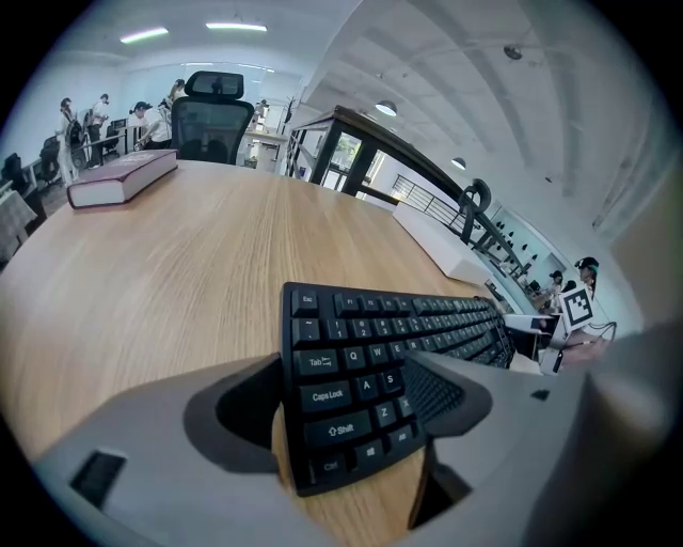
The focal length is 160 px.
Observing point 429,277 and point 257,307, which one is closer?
point 257,307

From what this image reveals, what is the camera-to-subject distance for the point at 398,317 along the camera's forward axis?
0.433ft

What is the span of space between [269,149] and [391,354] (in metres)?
5.079

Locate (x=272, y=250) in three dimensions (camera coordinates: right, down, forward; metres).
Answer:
(-0.081, -0.029, 0.183)

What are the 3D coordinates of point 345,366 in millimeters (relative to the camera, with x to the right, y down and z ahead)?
(3, 61, 98)

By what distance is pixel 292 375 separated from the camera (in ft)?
0.293

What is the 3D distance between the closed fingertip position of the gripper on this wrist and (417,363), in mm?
46

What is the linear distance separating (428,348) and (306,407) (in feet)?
0.348

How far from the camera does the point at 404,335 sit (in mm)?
122

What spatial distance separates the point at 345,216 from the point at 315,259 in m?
0.194

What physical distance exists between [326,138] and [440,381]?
0.656 metres

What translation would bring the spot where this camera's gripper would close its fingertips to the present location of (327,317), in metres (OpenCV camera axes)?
(-0.018, -0.023, 0.003)

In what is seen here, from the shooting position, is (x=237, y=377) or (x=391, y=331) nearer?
(x=237, y=377)

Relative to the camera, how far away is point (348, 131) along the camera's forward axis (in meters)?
0.440

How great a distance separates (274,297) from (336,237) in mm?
159

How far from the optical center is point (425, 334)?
130 mm

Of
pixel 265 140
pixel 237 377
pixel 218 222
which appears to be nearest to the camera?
pixel 237 377

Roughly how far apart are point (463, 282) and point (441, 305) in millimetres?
330

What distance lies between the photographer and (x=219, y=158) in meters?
0.726

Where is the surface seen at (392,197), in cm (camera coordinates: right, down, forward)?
(24.4, -36.8, 69.8)

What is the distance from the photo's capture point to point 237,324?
10.9cm

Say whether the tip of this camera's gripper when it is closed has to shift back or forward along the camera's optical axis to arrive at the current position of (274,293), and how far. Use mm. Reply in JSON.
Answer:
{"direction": "forward", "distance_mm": 33}

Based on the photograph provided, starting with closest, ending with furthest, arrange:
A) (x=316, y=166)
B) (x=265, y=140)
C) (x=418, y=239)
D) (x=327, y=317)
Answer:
(x=327, y=317) < (x=418, y=239) < (x=316, y=166) < (x=265, y=140)

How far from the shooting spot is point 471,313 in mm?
170

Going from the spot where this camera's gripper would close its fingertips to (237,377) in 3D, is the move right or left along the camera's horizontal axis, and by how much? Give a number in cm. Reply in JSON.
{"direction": "left", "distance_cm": 5.4}

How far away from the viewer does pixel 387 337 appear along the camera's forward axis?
0.116 m
